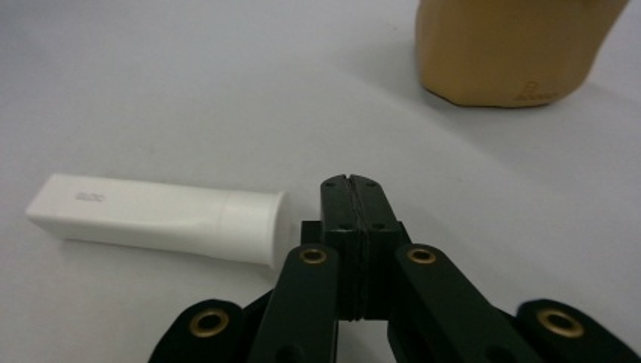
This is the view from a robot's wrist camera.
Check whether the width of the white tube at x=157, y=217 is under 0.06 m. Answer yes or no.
Yes.
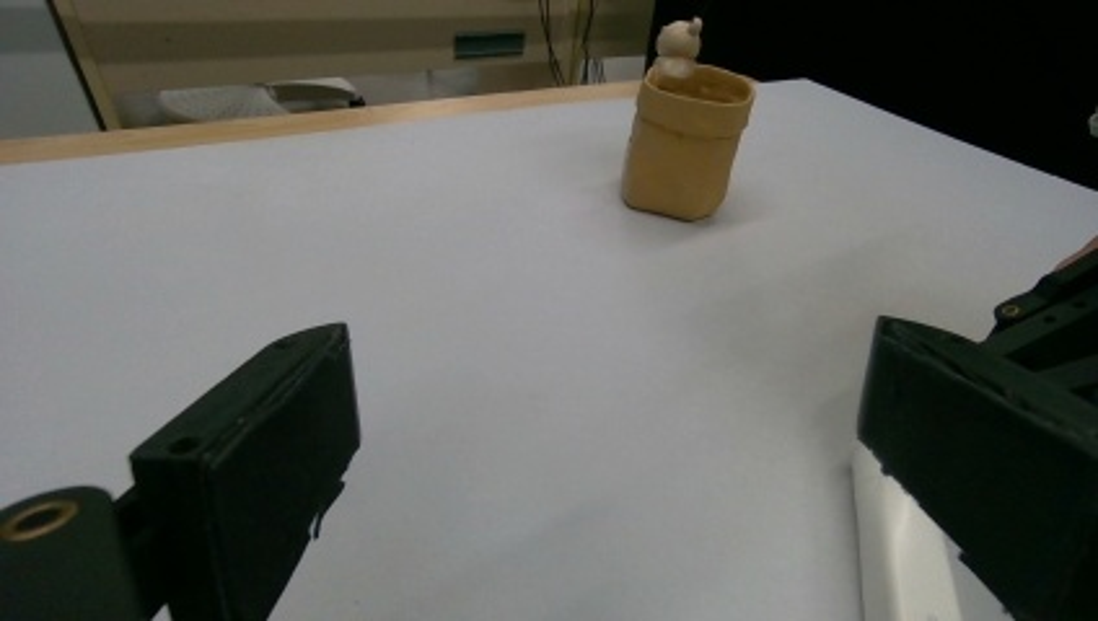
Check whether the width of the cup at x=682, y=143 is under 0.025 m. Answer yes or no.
No.
